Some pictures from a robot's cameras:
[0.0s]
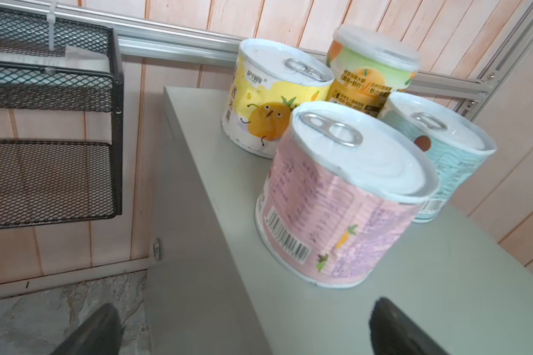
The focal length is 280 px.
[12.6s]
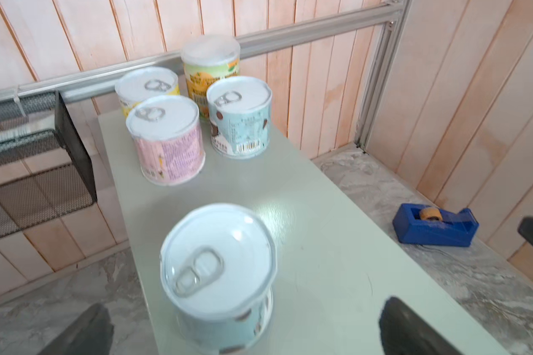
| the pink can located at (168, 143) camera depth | 11.0in |
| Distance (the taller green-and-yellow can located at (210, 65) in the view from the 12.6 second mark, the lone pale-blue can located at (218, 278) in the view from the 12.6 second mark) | 9.5in |
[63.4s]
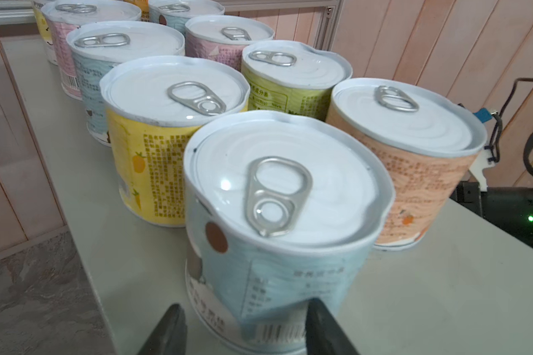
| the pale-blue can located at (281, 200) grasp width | 2.3in |
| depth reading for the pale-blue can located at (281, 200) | 3.5in |
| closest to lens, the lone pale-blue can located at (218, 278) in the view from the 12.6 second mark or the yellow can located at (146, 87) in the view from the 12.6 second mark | the lone pale-blue can |
